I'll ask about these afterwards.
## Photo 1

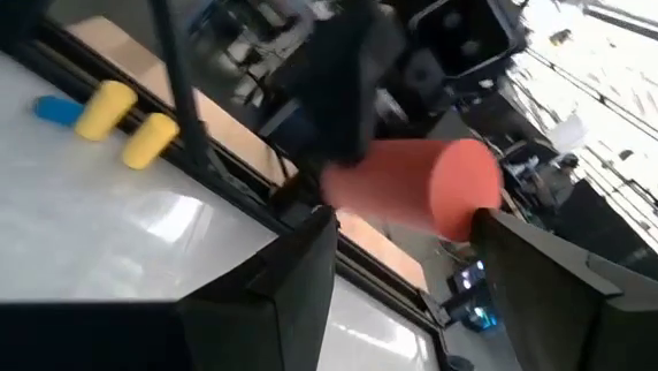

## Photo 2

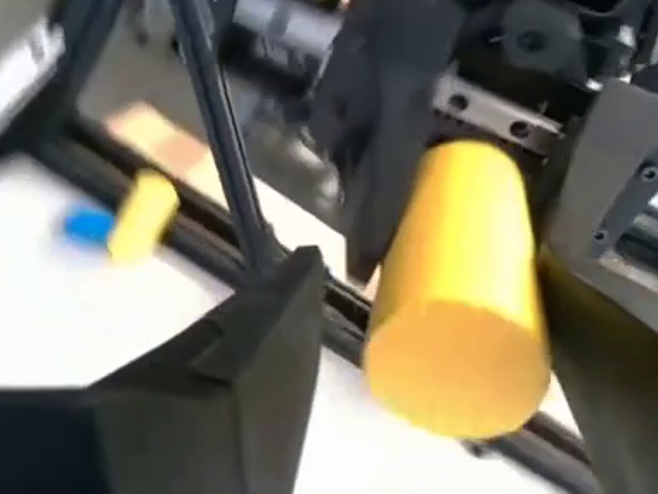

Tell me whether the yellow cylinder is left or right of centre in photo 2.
right

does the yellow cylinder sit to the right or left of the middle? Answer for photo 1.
left

